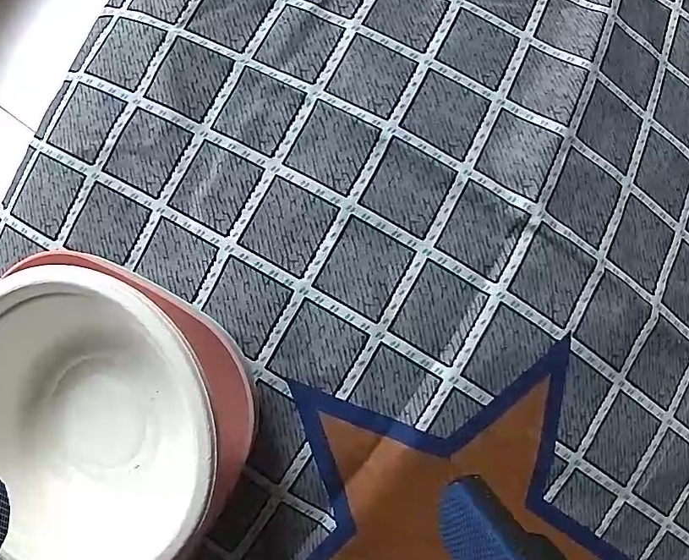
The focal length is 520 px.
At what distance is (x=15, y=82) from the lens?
663 mm

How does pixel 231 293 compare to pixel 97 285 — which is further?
pixel 231 293

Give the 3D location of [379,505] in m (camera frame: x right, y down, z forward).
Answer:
(0.020, 0.102, 0.225)

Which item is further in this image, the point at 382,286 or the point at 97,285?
the point at 382,286

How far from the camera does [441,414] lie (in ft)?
0.74

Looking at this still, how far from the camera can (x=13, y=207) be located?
0.760ft

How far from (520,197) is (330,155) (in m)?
0.09

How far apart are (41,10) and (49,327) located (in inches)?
30.01

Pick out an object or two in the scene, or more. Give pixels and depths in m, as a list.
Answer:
- star-patterned checked tablecloth (471, 104): 0.234 m
- pink bowl (230, 392): 0.180 m
- white bowl (82, 434): 0.201 m

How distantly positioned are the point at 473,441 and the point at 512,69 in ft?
0.57

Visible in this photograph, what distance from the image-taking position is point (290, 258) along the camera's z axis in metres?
0.23

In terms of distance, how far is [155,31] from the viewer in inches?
9.24

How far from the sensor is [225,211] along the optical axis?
23.5 centimetres

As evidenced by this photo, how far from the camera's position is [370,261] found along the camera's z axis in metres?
0.23

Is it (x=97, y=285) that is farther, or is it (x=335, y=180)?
(x=335, y=180)

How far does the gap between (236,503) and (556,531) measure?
0.16m

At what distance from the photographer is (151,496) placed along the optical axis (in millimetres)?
183

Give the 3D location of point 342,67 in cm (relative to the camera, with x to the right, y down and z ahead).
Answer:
(0.3, -10.1, 23.6)
